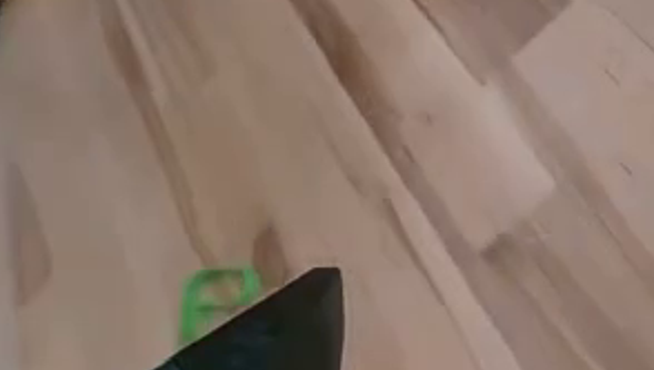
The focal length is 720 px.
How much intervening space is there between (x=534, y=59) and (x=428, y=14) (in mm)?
55

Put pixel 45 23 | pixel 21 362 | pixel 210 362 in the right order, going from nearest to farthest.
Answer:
pixel 210 362 < pixel 21 362 < pixel 45 23

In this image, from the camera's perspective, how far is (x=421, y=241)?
0.256 meters

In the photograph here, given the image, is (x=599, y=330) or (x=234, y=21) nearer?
(x=599, y=330)

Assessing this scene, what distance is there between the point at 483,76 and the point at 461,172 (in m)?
0.037

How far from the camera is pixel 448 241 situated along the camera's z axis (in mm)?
249

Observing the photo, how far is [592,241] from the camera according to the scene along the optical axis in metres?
0.215

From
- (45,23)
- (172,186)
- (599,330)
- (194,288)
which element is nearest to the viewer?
(599,330)

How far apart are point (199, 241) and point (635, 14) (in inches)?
8.05

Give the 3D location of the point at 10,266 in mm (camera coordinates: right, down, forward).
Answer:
(-166, 43, 422)

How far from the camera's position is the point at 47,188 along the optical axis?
0.422 metres

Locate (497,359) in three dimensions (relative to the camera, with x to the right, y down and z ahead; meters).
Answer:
(0.054, 0.055, 0.225)

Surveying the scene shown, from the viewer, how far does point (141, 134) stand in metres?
0.383

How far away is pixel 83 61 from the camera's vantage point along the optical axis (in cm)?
43.9

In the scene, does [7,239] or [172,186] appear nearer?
[172,186]

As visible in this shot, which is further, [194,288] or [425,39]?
[194,288]

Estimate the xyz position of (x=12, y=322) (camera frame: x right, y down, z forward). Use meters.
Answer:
(-0.158, 0.070, 0.405)

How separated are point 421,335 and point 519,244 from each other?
46 millimetres

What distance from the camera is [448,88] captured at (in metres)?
0.267

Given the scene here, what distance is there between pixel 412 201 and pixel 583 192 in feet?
0.215

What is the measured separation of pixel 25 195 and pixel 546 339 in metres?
0.321

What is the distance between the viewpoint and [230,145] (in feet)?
1.105

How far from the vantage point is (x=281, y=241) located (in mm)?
300
